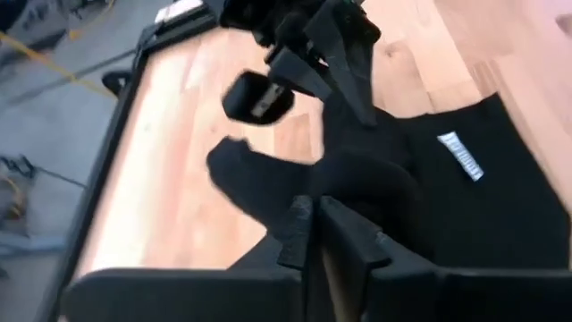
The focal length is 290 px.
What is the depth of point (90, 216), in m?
0.46
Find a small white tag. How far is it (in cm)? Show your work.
Pixel: (450, 139)
Endpoints: (445, 134), (481, 177)
Apparent size = √((481 - 445)² + (177 - 134)²) = 56 px
Real size ≈ 5.4 cm
Distance from the camera = focal length × real size / apparent size = 290 × 5.4 / 56 = 28.0 cm
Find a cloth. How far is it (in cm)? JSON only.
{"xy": [489, 223], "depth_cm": 24.6}
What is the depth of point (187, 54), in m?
0.60
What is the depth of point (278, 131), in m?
0.40
